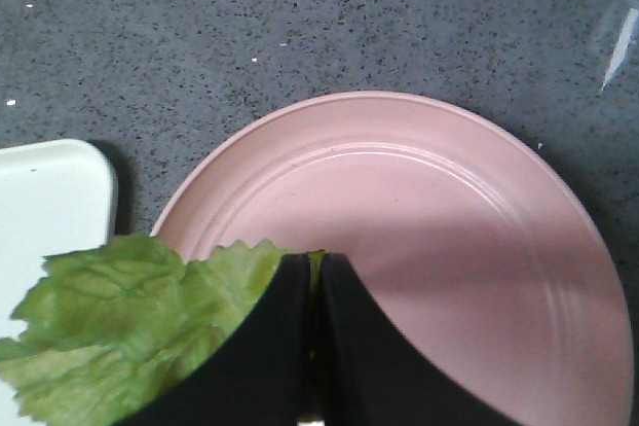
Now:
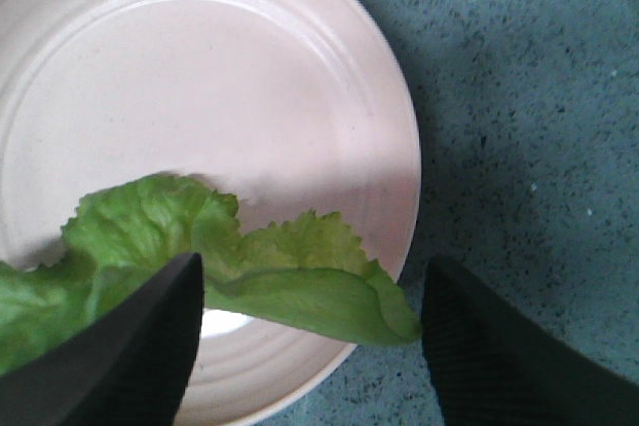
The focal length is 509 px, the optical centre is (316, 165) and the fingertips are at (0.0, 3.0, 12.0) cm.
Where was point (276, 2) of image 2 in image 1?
[465, 164]
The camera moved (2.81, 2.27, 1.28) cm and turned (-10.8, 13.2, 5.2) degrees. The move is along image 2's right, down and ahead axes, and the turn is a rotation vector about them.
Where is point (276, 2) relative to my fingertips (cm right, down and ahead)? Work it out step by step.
Same point in image 1: (465, 164)
Lens distortion: small
Without the rotation = (465, 164) rotated by (10.8, -13.2, -5.2) degrees = (340, 60)
Parallax in x = 340 - 276 = 64 px
Pixels from centre = 340 - 316 = 24 px
Depth = (focal length * move right - pixels from centre * move ahead) / parallax = (509 * 2.81 - 24 * 1.28) / 64 = (1430.29 - 30.72) / 64 = 1399.57 / 64 = 21.9 cm
Right of the camera = (x - centre x) * depth / focal length = (276 - 316) * 21.9 / 509 = -1.7 cm
Down from the camera = (y - centre y) * depth / focal length = (2 - 165) * 21.9 / 509 = -7.0 cm
From the fingertips = (right, down, depth) - fingertips = (-1.7, -7.0, 21.9) - (0.0, 3.0, 12.0) = (-1.7, -10.0, 9.9) cm
Would the fingertips close on that exact spot? no
